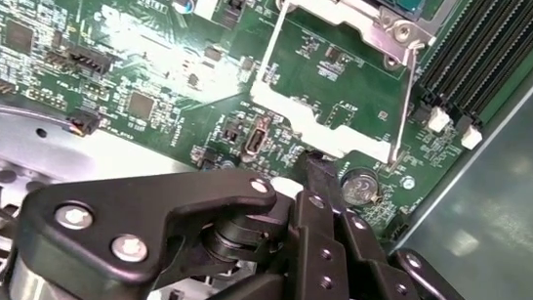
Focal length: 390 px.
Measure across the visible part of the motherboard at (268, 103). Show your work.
Real size ~ 25.8 cm
Edge pixels: (2, 103), (502, 103)
Size in the image = 502 - 2 = 500 px
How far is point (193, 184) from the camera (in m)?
0.103
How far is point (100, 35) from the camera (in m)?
0.172
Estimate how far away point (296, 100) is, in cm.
19.0
